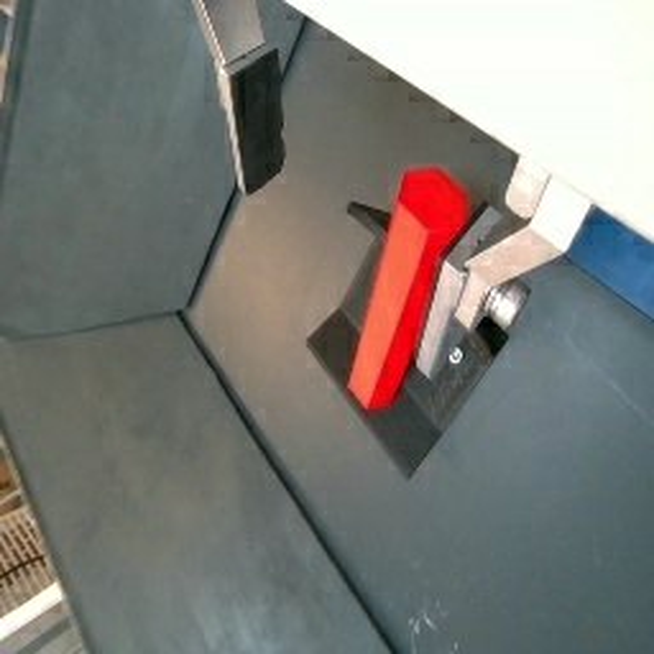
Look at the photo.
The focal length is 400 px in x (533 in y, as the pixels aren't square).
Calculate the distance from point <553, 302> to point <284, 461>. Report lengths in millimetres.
I'd say 269 mm.
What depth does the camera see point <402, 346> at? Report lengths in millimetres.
Close to 269 mm.
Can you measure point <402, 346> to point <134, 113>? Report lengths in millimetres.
Around 305 mm.
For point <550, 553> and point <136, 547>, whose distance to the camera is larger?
Point <136, 547> is further.
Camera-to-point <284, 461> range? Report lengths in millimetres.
415 mm from the camera.
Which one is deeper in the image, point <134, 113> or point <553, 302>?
The more distant is point <134, 113>.
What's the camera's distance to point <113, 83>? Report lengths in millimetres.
Approximately 367 mm.
